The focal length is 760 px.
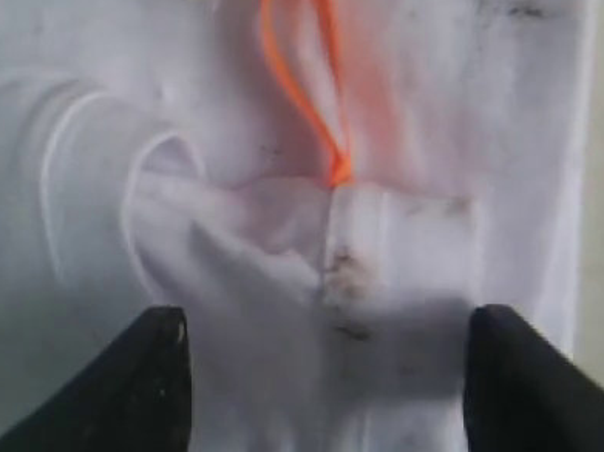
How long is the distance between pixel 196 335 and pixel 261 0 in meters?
0.066

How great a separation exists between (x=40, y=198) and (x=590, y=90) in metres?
0.106

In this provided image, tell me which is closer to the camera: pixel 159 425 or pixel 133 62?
pixel 159 425

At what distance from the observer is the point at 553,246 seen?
0.144m

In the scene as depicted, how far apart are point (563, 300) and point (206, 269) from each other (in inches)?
2.71

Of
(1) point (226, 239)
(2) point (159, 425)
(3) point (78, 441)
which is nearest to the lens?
(3) point (78, 441)

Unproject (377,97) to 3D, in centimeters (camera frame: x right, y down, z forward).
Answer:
(1.5, -2.5, 14.5)

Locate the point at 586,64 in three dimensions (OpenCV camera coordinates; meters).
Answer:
(0.052, -0.030, 0.136)

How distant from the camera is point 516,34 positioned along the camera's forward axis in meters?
0.137

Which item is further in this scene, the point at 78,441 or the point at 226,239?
the point at 226,239

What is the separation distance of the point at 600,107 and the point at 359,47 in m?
0.047

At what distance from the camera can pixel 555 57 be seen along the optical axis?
5.37 inches

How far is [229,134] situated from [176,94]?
0.014 meters

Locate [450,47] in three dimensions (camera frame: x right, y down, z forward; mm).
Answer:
(28, -33, 139)

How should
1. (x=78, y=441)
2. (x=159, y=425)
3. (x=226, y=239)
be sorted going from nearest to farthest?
(x=78, y=441)
(x=159, y=425)
(x=226, y=239)

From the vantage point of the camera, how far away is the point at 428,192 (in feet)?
0.477

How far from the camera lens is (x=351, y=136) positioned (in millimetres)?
147

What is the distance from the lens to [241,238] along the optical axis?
137 millimetres

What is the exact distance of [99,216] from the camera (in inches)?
5.65

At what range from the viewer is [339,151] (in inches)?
5.82

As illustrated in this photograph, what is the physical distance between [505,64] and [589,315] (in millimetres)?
52

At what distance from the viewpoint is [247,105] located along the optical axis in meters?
0.157

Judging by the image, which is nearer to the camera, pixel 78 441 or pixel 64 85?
pixel 78 441
